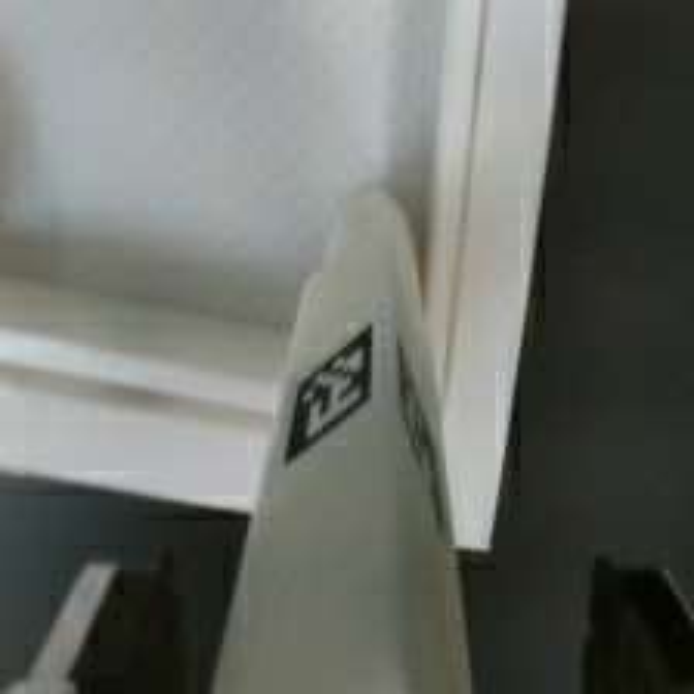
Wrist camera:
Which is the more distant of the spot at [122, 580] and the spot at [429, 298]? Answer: spot at [429, 298]
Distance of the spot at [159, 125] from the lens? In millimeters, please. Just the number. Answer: 177
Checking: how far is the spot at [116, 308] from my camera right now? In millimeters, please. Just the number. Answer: 192
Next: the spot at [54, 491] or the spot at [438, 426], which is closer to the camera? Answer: spot at [438, 426]
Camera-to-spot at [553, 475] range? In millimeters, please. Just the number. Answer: 204
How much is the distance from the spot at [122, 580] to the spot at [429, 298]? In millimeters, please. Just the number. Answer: 107
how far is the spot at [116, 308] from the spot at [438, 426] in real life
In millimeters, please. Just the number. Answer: 134
